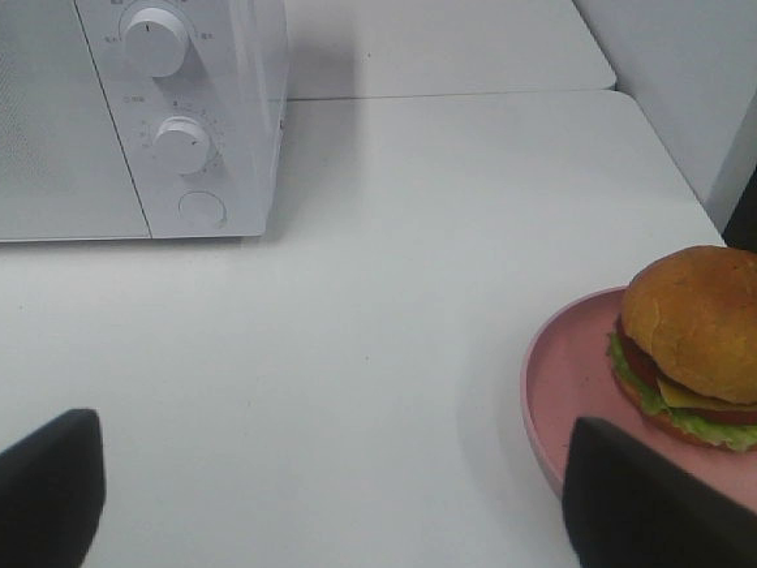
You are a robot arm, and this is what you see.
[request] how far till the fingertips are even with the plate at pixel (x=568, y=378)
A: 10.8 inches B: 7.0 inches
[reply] A
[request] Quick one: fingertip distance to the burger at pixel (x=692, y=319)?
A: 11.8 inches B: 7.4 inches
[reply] A
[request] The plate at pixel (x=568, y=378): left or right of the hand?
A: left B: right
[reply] B
